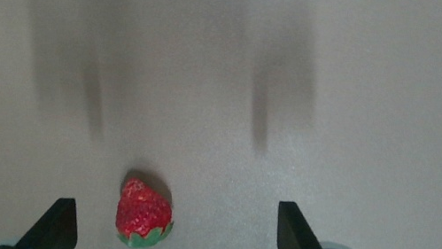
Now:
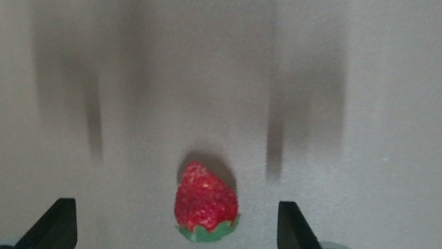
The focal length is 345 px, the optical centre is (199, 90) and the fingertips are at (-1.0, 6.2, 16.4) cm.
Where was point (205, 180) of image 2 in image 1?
[141, 193]
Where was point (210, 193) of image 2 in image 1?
[144, 204]
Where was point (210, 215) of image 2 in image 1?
[143, 223]
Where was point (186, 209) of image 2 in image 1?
[124, 219]
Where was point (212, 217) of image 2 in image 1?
[145, 225]
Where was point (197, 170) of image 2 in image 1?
[134, 185]
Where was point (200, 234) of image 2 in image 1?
[135, 240]
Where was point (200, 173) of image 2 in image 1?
[137, 187]
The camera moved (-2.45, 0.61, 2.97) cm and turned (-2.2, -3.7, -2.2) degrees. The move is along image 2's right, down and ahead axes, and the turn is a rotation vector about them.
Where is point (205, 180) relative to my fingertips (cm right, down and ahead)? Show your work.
Match in image 1: (141, 193)
Lens distortion: small
Corrected for the turn = (141, 193) rotated by (2.2, 3.7, 2.2) degrees = (161, 176)
Disparity in x = 161 − 205 = -44 px
Pixels from centre = 161 − 199 = -38 px
Depth = (focal length × move right − pixels from centre × move ahead) ÷ disparity = (345 × (-2.45) − (-38) × 2.97) ÷ (-44) = (-845.25 − (-112.86)) ÷ (-44) = -732.39 ÷ (-44) = 16.6 cm
Right of the camera = (x − centre x) × depth ÷ focal length = (205 − 199) × 16.6 ÷ 345 = 0.3 cm
Down from the camera = (y − centre y) × depth ÷ focal length = (180 − 90) × 16.6 ÷ 345 = 4.3 cm
Offset = (right, down, depth) − fingertips = (0.3, 4.3, 16.6) − (-1.0, 6.2, 16.4) = (1.3, -1.9, 0.2) cm
Is that point where the fingertips would close? no
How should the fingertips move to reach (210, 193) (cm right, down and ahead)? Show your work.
Match in image 1: (144, 204)
Lens distortion: small
Corrected for the turn = (144, 204) rotated by (2.2, 3.7, 2.2) degrees = (163, 187)
Disparity in x = 163 − 210 = -47 px
Pixels from centre = 163 − 199 = -36 px
Depth = (focal length × move right − pixels from centre × move ahead) ÷ disparity = (345 × (-2.45) − (-36) × 2.97) ÷ (-47) = (-845.25 − (-106.92)) ÷ (-47) = -738.33 ÷ (-47) = 15.7 cm
Right of the camera = (x − centre x) × depth ÷ focal length = (210 − 199) × 15.7 ÷ 345 = 0.5 cm
Down from the camera = (y − centre y) × depth ÷ focal length = (193 − 90) × 15.7 ÷ 345 = 4.7 cm
Offset = (right, down, depth) − fingertips = (0.5, 4.7, 15.7) − (-1.0, 6.2, 16.4) = (1.5, -1.5, -0.7) cm
Is that point where the fingertips would close? maybe
